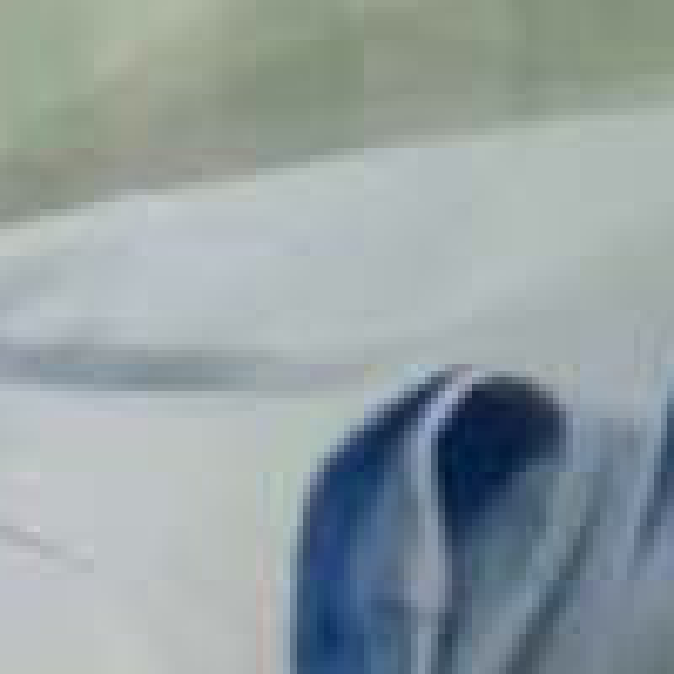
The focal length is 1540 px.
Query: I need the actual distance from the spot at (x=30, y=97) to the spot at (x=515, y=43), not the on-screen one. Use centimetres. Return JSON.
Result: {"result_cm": 14.7}
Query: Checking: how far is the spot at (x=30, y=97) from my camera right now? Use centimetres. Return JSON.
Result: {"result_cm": 42.3}
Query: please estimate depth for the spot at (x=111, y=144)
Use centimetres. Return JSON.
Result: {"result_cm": 40.7}
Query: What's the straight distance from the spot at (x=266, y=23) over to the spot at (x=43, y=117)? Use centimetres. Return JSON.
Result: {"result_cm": 7.8}
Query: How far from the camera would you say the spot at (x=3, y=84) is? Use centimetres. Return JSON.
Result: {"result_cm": 42.9}
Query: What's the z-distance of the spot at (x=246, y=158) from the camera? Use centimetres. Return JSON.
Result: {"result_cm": 38.1}
